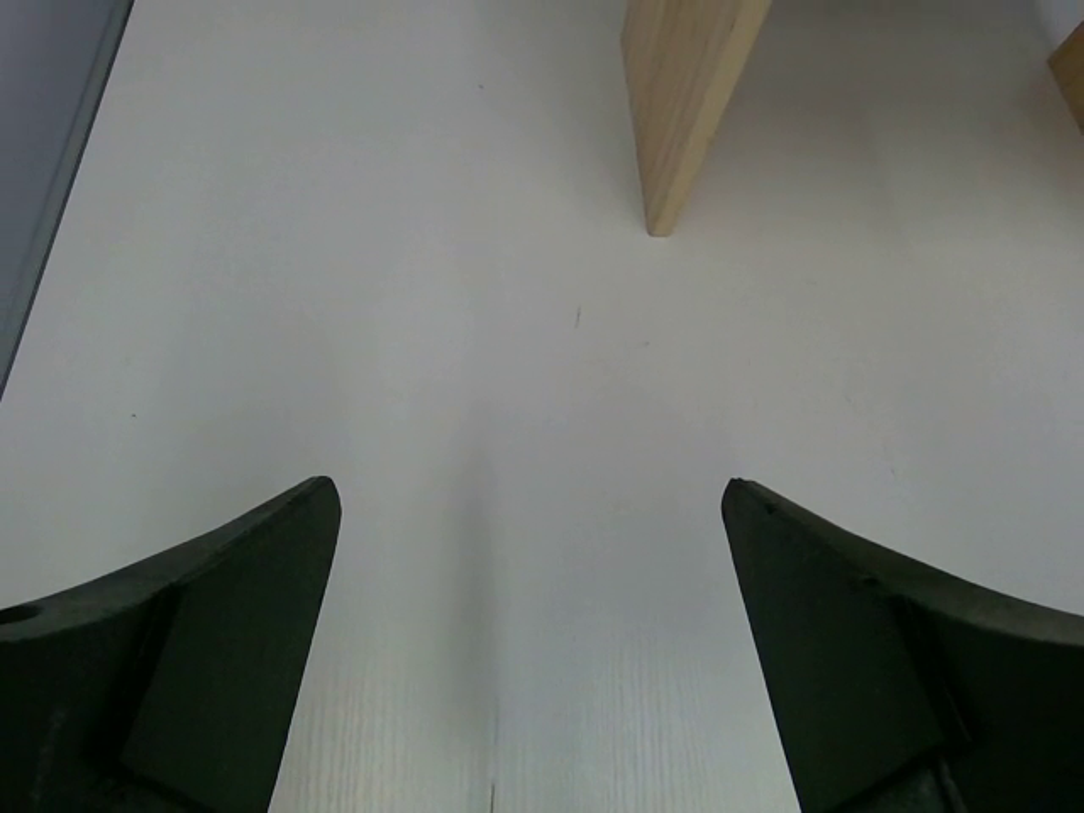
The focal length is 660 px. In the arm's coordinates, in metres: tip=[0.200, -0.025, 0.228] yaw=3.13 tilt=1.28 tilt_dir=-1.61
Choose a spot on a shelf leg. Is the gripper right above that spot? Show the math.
Shelf leg: at (678, 102)
Where the gripper would land: (500, 616)
Error right in the image ≈ 0.097 m
Error up in the image ≈ 0.297 m
Image right, in the arm's axes = (cos(yaw), sin(yaw)) = (cos(3.13), sin(3.13)) = (-1.000, 0.012)
Image up, in the arm's axes = (-sin(yaw), cos(yaw)) = (-0.012, -1.000)
Move = error right · image right + error up · image up = 0.097 · (-1.000, 0.012) + 0.297 · (-0.012, -1.000) = (-0.101, -0.296) m
Target = tip + move = (0.200, -0.025) + (-0.101, -0.296) = (0.099, -0.321) m
Length of the move = √((-0.101)² + (-0.296)²) = 0.313 m
Lined up (within 0.02 m)? 0.313 ≥ 0.02, so no
